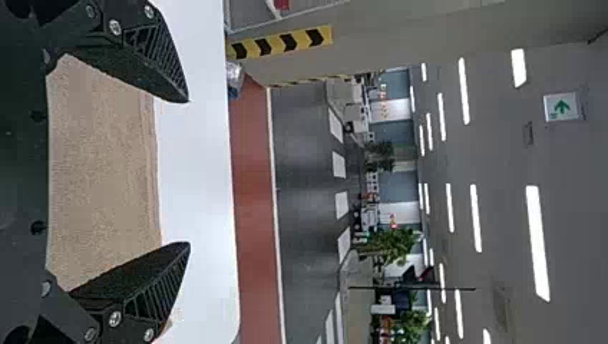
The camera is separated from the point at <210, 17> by 54 centimetres.
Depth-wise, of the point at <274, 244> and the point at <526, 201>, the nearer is the point at <274, 244>.
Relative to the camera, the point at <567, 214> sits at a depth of 289 centimetres.
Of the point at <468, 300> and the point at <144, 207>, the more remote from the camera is the point at <468, 300>.
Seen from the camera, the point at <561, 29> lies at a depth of 219 centimetres.
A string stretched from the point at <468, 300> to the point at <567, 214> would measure 487 centimetres.
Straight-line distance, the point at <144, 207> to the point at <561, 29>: 289 centimetres.
